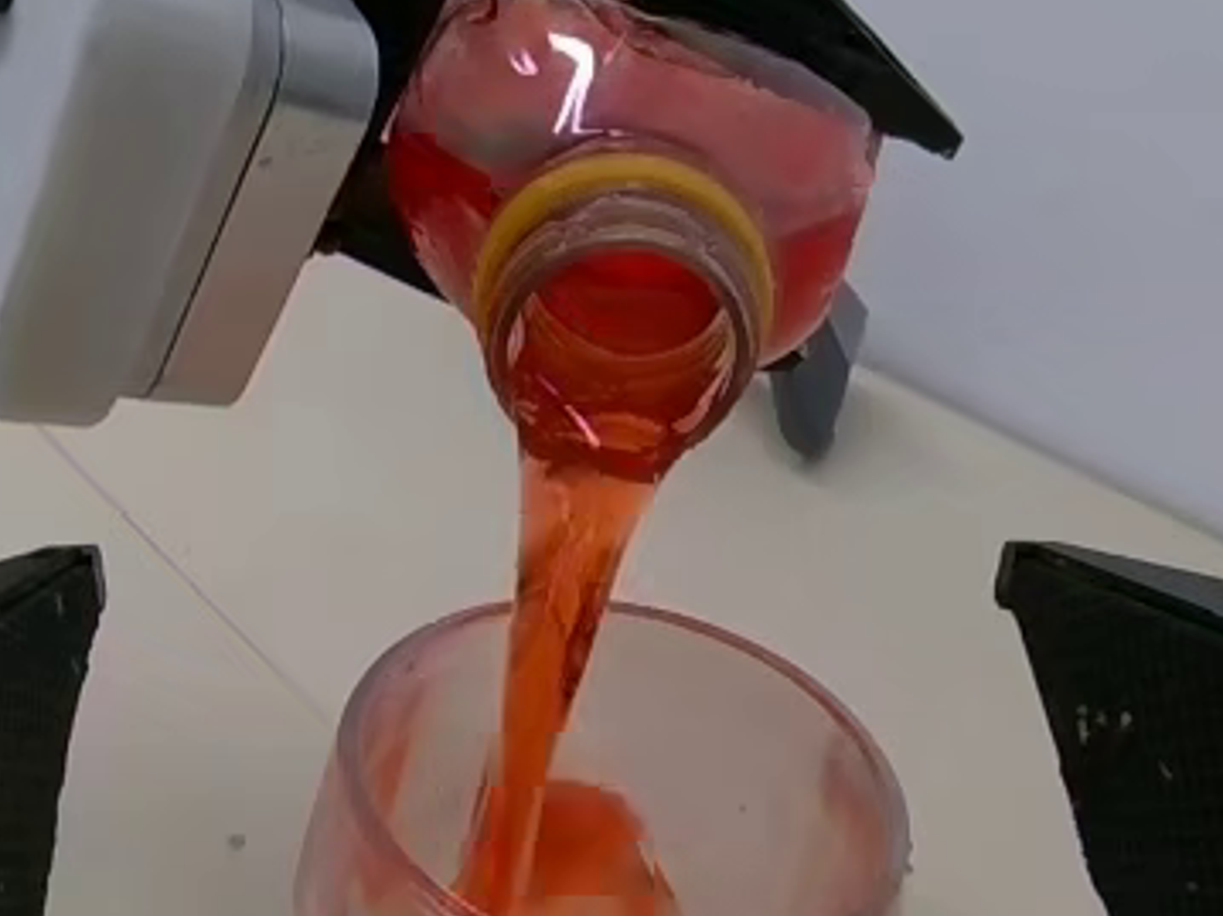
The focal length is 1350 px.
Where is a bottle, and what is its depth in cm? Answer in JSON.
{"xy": [628, 188], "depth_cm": 14.1}
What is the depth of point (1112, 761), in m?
0.087
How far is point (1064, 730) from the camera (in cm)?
9.5
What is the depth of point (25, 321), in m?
0.114
